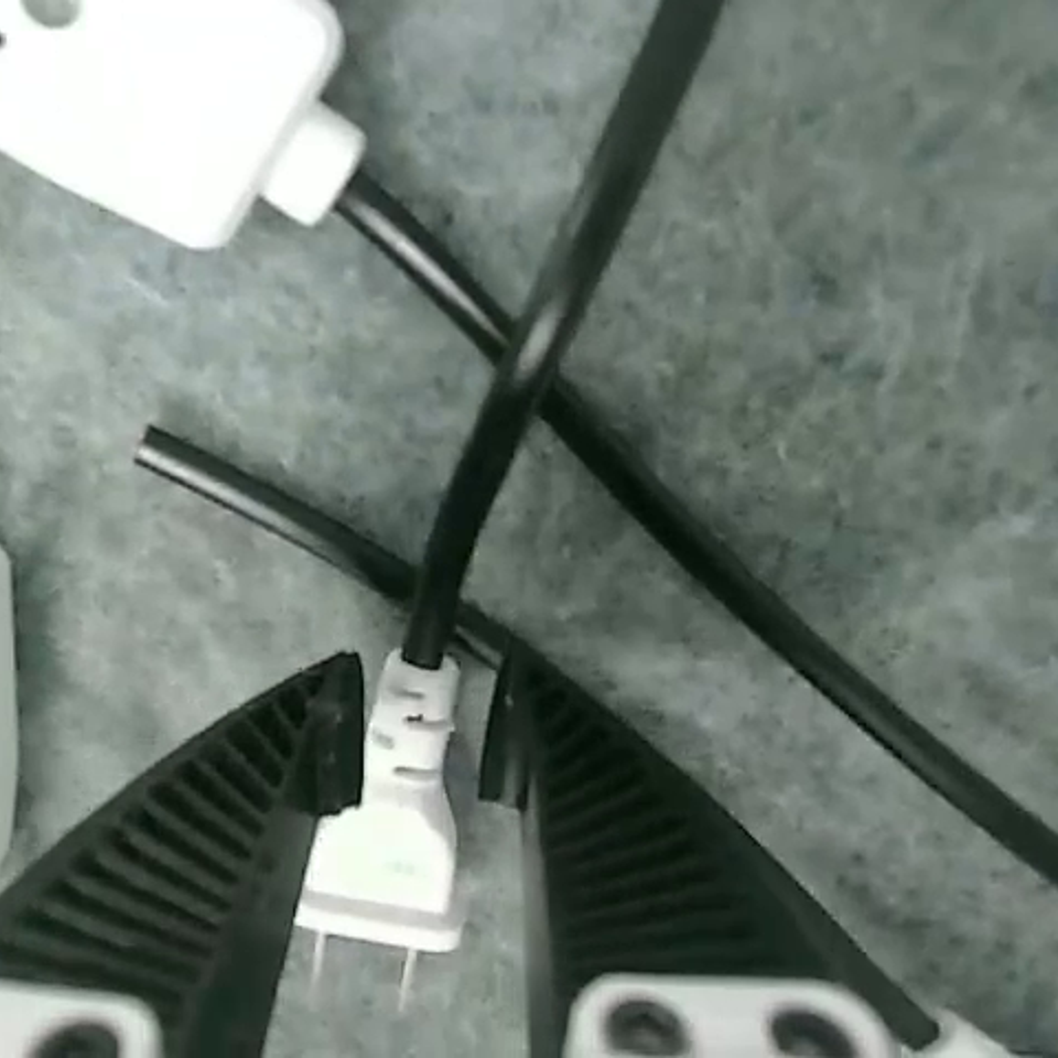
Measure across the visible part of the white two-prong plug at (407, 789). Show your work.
Actual span ≈ 3.8 cm
Endpoints: (375, 942), (434, 668)
Span in the image = √((434 − 375)² + (942 − 668)²) = 280 px
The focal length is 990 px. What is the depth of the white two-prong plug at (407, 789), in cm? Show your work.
Distance from the camera = focal length × actual span ÷ span in the image = 990 × 3.8 ÷ 280 = 13.4 cm
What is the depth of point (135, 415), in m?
0.126
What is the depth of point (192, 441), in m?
0.127
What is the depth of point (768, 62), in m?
0.111
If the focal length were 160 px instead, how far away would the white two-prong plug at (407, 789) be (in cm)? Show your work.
Distance from the camera = focal length × actual span ÷ span in the image = 160 × 3.8 ÷ 280 = 2.2 cm
